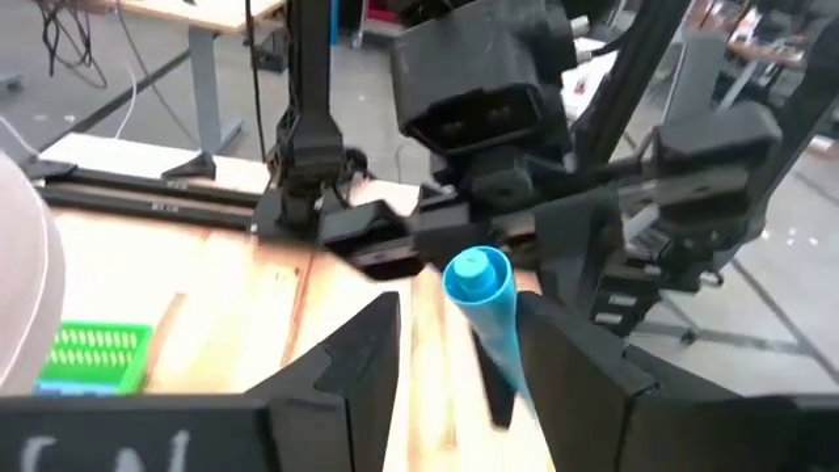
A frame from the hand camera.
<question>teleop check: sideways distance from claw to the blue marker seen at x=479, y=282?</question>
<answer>right by 0.4cm</answer>
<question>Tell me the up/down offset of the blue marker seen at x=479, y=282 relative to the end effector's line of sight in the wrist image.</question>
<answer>up by 0.9cm</answer>
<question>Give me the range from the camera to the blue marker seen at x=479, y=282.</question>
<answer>10.7cm</answer>
